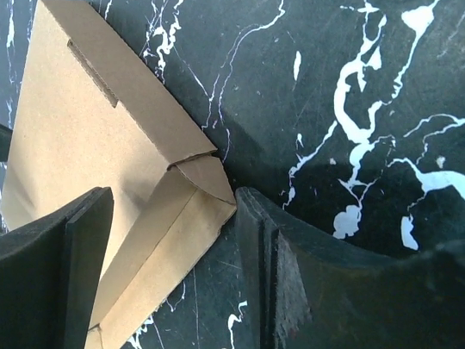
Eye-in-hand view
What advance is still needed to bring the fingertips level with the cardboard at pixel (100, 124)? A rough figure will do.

34 mm

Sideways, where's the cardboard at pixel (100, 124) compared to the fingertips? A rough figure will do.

left 35 mm

